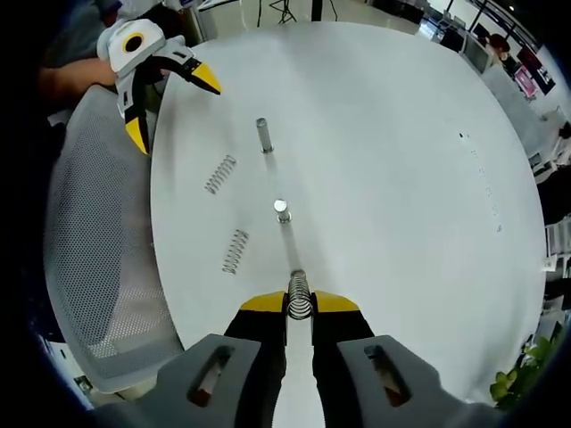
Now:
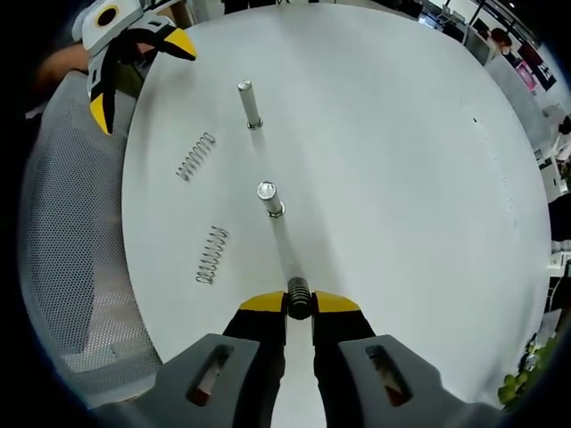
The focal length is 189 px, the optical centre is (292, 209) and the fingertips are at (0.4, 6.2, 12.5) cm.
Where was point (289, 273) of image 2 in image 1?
[293, 270]
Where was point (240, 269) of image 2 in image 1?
[257, 262]
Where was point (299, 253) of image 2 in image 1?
[303, 254]
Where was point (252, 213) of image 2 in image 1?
[266, 219]
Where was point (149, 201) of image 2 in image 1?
[178, 209]
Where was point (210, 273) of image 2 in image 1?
[233, 266]
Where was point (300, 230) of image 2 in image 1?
[302, 233]
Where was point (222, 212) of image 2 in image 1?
[242, 219]
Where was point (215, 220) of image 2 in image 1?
[237, 225]
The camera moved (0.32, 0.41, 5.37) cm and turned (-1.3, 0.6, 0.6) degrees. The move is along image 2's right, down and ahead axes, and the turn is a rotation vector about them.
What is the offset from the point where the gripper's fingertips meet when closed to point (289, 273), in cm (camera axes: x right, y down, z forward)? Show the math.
Match in image 1: (293, 270)
Lens distortion: small
With the camera's turn undone = (293, 270) rotated by (1.3, -0.6, -0.6) degrees = (292, 265)
Parallax in y = 265 - 273 = -8 px, too small to triangulate
Depth by eye ≈ 15.3 cm
Right of the camera ≈ -0.3 cm
Down from the camera ≈ 5.4 cm
Offset = (right, down, depth) - fingertips = (-0.3, 5.4, 15.3) - (0.4, 6.2, 12.5) = (-0.7, -0.8, 2.8) cm
Between the fingers? no
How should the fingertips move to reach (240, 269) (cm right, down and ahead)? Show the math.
Match in image 1: (257, 262)
Lens distortion: small
With the camera's turn undone = (257, 262) rotated by (1.3, -0.6, -0.6) degrees = (256, 258)
Parallax in x = 256 - 240 = 16 px
Pixels from centre = 256 - 292 = -36 px
Depth = (focal length · move right - pixels from centre · move ahead) / parallax = (189 · 0.32 - (-36) · 5.37) / 16 = (60.48 - (-193.32)) / 16 = 253.8 / 16 = 15.9 cm
Right of the camera ≈ -4.7 cm
Down from the camera ≈ 5.4 cm
Offset = (right, down, depth) - fingertips = (-4.7, 5.4, 15.9) - (0.4, 6.2, 12.5) = (-5.1, -0.8, 3.4) cm
Between the fingers? no
